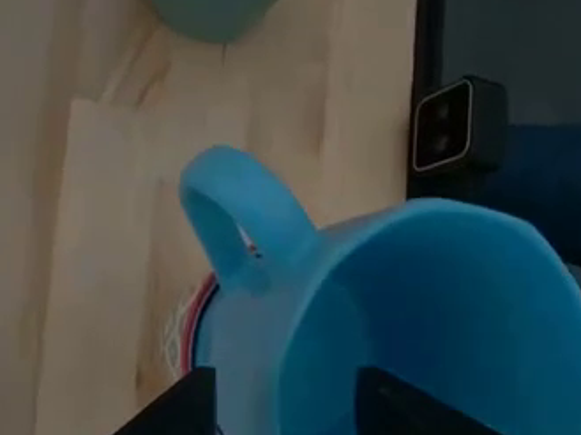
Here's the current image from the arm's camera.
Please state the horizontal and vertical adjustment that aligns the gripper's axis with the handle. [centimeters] Left by 0.5 cm / up by 3.1 cm
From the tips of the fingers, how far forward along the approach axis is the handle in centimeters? 1.8 cm
